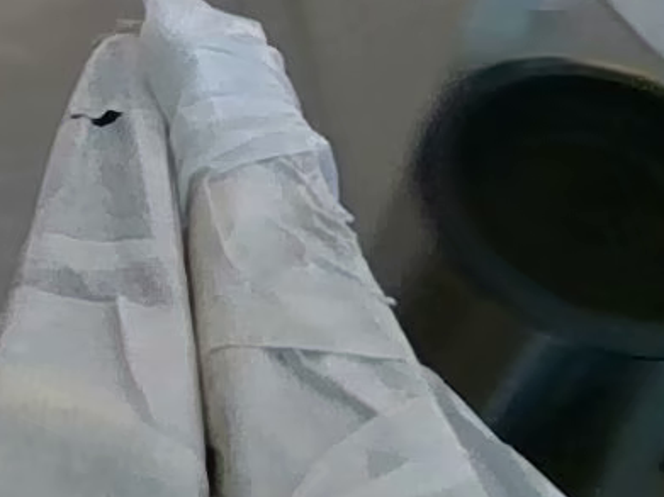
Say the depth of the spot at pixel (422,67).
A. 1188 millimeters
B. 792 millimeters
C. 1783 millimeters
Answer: B
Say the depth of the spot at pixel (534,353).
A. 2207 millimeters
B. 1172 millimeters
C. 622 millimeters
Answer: C
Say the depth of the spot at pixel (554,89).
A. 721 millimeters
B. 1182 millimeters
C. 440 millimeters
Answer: A
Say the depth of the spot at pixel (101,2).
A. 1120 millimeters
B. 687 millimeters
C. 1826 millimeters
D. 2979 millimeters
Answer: A
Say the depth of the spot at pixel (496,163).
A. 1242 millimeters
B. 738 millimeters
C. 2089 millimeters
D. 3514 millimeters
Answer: B
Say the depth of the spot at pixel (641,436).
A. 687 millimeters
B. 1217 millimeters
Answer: A
